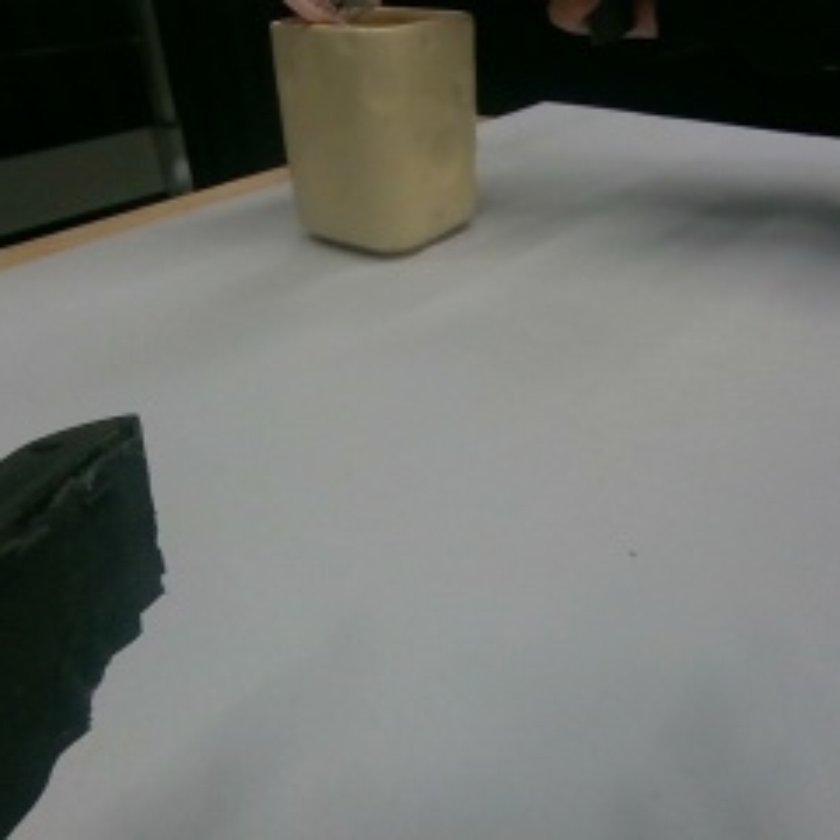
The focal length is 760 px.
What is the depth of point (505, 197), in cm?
48.5
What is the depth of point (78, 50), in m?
1.625
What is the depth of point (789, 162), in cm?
53.4
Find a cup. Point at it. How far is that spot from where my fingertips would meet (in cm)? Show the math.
Where the fingertips would meet: at (520, 470), depth: about 11.4 cm
Cup: at (376, 78), depth: about 35.5 cm
Ahead = object depth - fingertip depth = 35.5 - 11.4 = 24.1 cm
Right of the fingertips: about -4.7 cm
Down from the fingertips: about -16.8 cm
Distance = sqrt(ahead^2 + right^2 + down^2) = sqrt(24.1^2 + (-4.7)^2 + (-16.8)^2) = 29.8 cm
